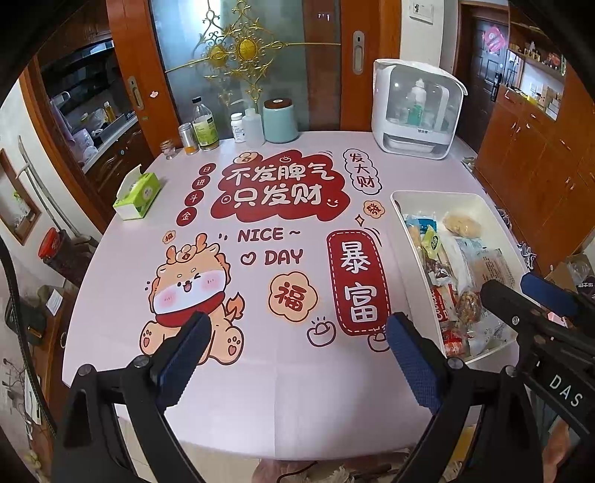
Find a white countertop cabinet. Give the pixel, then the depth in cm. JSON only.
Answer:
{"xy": [417, 115], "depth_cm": 50.2}

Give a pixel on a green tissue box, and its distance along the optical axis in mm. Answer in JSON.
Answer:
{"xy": [138, 193], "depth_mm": 476}

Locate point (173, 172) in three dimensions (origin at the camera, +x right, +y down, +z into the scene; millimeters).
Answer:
(-389, -251, 623)

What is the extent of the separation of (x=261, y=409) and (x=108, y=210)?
150.7 centimetres

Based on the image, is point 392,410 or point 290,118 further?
point 290,118

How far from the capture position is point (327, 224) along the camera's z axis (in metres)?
0.448

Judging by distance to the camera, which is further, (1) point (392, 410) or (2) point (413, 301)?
(2) point (413, 301)

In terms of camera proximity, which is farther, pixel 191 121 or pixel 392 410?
pixel 191 121

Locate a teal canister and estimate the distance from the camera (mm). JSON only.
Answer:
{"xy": [280, 121], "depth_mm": 599}

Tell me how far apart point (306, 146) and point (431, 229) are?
0.449m

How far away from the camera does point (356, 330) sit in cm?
32.2

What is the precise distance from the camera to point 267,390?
277 millimetres

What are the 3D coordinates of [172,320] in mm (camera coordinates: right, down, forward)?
(-214, 120, 344)

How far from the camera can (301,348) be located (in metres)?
0.312

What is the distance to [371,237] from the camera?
42.3 cm

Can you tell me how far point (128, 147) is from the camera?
1233mm

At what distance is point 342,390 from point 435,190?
1.702 feet

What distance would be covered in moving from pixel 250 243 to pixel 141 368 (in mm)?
374

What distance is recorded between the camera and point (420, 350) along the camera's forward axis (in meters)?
0.076

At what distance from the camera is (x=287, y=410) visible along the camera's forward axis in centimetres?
25.8
